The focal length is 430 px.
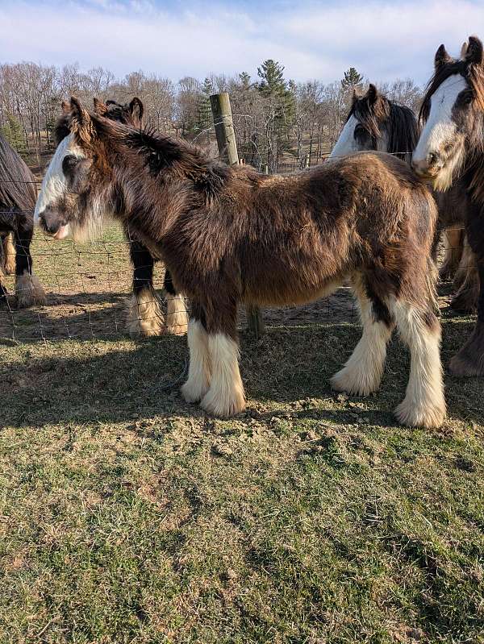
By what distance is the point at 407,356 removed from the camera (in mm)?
4473

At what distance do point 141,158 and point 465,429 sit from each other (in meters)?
3.35

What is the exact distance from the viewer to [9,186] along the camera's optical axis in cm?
619

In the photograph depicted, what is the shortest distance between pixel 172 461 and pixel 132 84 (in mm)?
53657

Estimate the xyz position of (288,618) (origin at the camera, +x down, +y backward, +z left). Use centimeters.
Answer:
(141, -203, -22)

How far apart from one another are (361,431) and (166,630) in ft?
6.56

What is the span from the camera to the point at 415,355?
3.36 m

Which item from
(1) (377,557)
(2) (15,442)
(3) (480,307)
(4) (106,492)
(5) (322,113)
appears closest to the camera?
(1) (377,557)

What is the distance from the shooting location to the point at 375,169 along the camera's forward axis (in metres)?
3.21

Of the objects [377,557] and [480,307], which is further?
[480,307]

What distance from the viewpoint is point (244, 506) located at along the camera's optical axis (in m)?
2.71

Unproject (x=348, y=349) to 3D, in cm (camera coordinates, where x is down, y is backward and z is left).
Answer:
(30, -465, -117)

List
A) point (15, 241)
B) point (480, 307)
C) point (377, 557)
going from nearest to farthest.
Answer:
point (377, 557) < point (480, 307) < point (15, 241)

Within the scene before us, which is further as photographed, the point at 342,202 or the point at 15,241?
the point at 15,241

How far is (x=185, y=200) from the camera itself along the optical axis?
11.1 feet

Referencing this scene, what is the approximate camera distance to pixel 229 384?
11.8 ft

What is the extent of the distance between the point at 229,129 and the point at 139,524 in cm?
377

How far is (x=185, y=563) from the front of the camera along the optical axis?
232cm

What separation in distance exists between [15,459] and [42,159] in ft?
128

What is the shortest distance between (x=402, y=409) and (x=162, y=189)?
2.64 metres

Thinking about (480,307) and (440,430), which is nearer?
(440,430)

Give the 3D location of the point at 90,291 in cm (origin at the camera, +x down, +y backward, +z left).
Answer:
(-51, -704, 250)

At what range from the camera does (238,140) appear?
25125 millimetres
